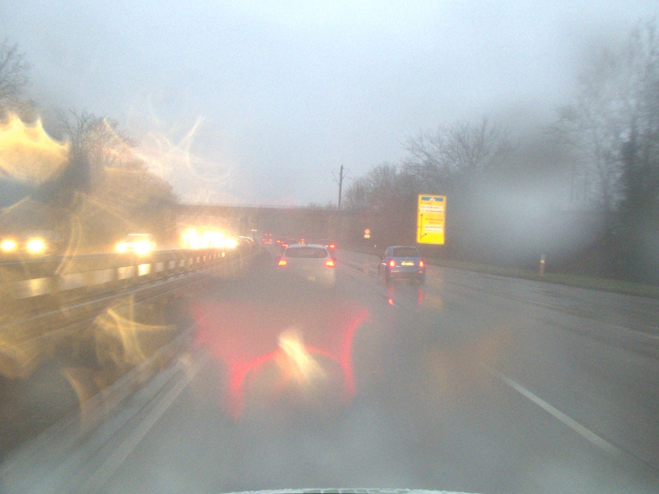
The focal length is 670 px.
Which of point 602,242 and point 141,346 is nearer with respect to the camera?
point 141,346

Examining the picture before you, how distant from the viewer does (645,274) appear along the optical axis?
32.3 meters

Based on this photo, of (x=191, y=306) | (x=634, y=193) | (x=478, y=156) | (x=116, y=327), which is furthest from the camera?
(x=478, y=156)

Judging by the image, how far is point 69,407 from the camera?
5751 mm

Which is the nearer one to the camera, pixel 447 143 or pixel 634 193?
pixel 634 193

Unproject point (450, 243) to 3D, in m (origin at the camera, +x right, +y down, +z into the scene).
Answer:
(11.00, -0.26, 60.45)

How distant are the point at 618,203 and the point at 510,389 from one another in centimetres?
3056

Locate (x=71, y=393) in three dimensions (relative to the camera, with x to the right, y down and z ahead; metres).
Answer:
(-2.49, 1.35, 6.41)

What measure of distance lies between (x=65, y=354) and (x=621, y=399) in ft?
20.9

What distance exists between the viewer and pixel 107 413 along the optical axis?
5.95 meters

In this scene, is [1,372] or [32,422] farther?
[1,372]

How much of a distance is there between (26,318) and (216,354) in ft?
9.93

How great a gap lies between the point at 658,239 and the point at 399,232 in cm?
3191

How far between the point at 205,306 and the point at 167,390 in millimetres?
7779

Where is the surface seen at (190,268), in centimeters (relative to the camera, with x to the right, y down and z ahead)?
(-364, 54, 1731)

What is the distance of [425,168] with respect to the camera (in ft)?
198

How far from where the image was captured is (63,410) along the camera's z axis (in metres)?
5.73

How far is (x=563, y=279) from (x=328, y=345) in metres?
16.4

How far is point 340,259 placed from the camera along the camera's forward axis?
17.9 meters

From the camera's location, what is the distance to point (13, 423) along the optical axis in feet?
17.5

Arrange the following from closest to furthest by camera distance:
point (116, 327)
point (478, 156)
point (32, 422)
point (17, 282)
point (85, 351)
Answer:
point (32, 422)
point (17, 282)
point (85, 351)
point (116, 327)
point (478, 156)

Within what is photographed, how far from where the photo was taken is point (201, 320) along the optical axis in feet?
40.8

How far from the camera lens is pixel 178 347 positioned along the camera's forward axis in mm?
9500
